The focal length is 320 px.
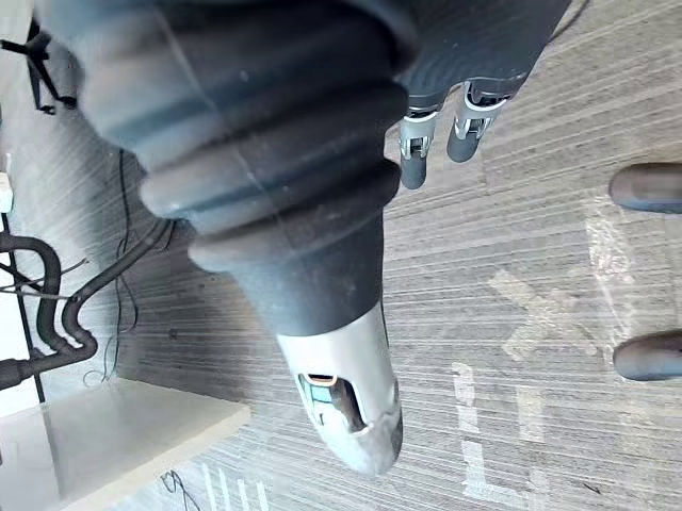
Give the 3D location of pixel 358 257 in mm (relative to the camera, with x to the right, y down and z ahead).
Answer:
(5, -2, 61)

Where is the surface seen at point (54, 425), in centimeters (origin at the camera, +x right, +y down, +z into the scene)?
(-94.7, 53.3, 108.5)

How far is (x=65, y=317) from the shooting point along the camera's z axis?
1.05m

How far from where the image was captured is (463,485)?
69.1 centimetres

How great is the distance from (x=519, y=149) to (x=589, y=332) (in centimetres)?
34.0

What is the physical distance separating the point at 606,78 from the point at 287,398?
1.00m

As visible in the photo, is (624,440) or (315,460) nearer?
(624,440)

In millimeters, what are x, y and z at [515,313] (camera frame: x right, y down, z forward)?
(344, 85, 609)

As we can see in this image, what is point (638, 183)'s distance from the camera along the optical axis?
1.456ft

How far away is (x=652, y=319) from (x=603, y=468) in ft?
0.90

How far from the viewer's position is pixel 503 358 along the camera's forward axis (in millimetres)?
628

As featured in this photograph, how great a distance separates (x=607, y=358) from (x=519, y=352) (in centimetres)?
13.1

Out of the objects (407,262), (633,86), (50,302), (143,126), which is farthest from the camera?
(50,302)

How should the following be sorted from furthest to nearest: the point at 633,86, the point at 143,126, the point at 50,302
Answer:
the point at 50,302
the point at 633,86
the point at 143,126

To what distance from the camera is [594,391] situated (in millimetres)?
555

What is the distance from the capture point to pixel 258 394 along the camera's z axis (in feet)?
3.41

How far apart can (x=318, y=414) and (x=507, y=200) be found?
0.63 metres

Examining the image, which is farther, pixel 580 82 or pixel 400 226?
pixel 400 226

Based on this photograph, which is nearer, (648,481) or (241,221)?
(241,221)

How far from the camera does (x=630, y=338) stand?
522 mm

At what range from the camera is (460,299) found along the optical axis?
0.66m

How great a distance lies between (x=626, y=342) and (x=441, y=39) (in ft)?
2.18

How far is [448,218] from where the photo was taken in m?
0.66
